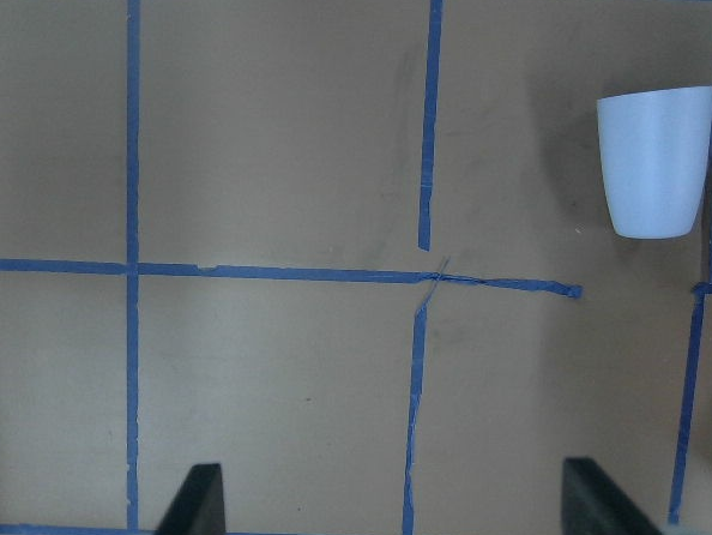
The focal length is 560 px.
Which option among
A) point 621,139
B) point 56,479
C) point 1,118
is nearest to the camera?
point 621,139

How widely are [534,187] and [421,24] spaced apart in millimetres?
162

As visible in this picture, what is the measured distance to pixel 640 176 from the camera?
1.359ft

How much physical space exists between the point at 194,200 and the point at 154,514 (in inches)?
10.92

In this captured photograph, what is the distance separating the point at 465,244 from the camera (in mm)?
471

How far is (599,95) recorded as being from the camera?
46.5 centimetres

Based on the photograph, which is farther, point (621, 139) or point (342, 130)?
point (342, 130)

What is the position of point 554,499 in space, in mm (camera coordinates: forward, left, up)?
(493, -175, -205)

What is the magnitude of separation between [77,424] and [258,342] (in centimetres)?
17.4

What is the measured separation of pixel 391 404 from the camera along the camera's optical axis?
482 millimetres

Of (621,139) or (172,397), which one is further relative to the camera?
(172,397)

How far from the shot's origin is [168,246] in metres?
0.47

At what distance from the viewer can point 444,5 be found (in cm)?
45.3

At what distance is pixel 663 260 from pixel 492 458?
8.84 inches

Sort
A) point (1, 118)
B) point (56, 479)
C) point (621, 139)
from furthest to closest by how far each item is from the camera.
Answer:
point (56, 479) > point (1, 118) > point (621, 139)

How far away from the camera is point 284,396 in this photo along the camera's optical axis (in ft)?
1.57

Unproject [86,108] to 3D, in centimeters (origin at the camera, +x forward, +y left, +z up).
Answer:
(45.3, 22.0, 13.0)

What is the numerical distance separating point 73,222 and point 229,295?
143 millimetres

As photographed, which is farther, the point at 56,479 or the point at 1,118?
the point at 56,479

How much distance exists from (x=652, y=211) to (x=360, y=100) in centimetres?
24.1

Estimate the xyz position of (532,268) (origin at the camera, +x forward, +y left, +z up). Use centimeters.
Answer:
(47.4, -15.0, -0.1)

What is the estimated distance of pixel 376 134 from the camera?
0.46 metres

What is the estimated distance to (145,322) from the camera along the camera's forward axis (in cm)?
47.0
